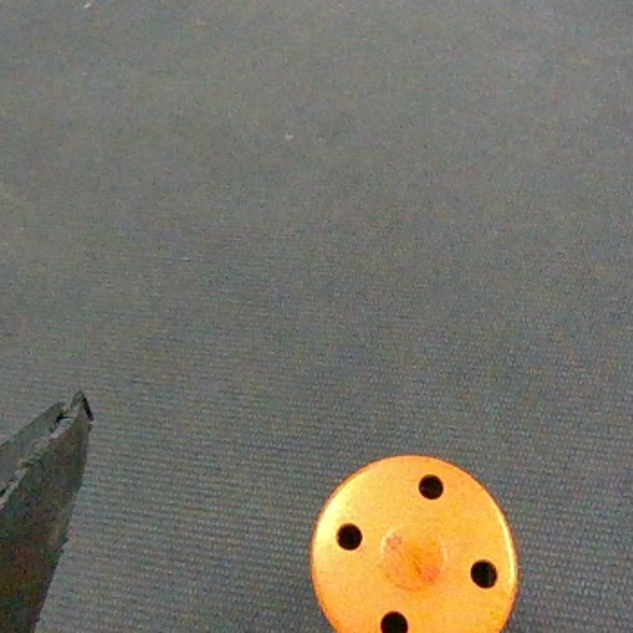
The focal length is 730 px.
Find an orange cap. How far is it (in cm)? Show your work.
Location: (412, 554)
Edges: (312, 565), (516, 565)
Apparent span = 516 - 312 = 204 px
Real span ≈ 4.3 cm
Distance from the camera = focal length · real span / apparent span = 730 · 4.3 / 204 = 15.4 cm
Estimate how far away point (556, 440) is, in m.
0.25
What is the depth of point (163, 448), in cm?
26.2
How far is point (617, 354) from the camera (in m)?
0.27
